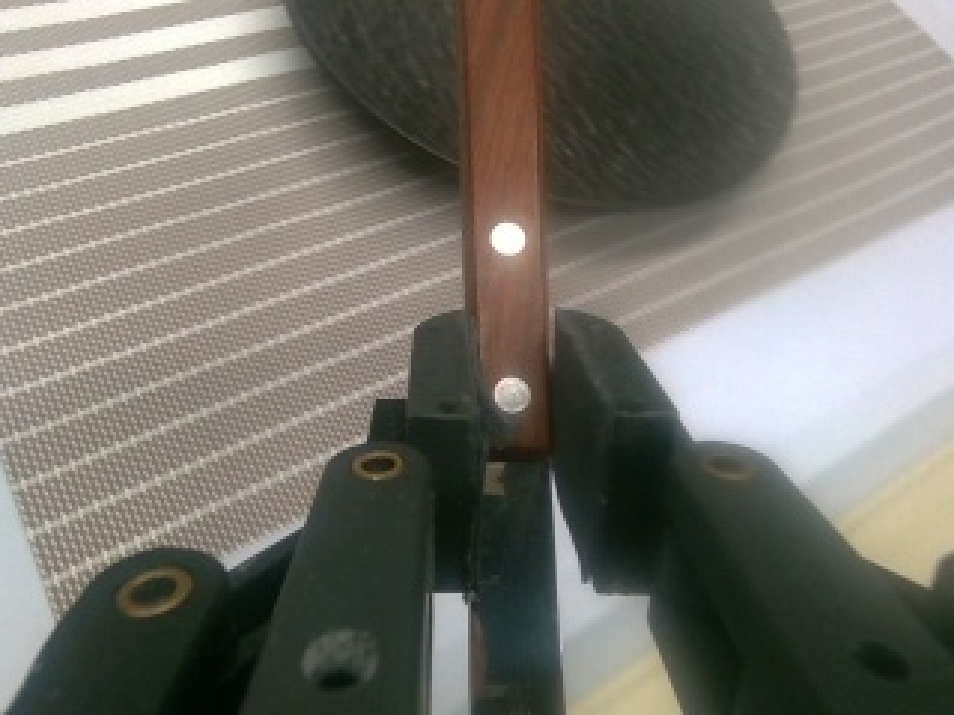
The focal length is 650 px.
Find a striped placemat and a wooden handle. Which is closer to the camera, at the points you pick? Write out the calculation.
Striped placemat: at (195, 236), depth ≈ 19.9 cm
Wooden handle: at (502, 150), depth ≈ 10.7 cm
Compare the depths: 10.7 < 19.9
Answer: wooden handle
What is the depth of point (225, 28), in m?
0.241
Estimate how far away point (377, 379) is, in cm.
19.0
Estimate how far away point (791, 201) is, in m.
0.262
